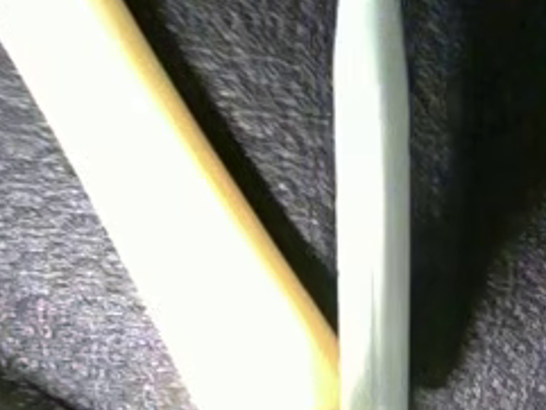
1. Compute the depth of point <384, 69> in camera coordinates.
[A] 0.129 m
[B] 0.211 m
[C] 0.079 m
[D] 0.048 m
[C] 0.079 m
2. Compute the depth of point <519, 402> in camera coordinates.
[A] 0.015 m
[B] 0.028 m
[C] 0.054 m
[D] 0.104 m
[D] 0.104 m
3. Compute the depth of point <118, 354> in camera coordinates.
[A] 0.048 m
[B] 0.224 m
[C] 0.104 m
[C] 0.104 m
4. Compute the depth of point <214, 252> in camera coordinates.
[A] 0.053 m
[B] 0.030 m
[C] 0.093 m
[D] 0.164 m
[C] 0.093 m
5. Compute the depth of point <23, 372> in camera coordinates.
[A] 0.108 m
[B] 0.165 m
[A] 0.108 m
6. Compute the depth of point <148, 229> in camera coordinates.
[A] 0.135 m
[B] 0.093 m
[B] 0.093 m
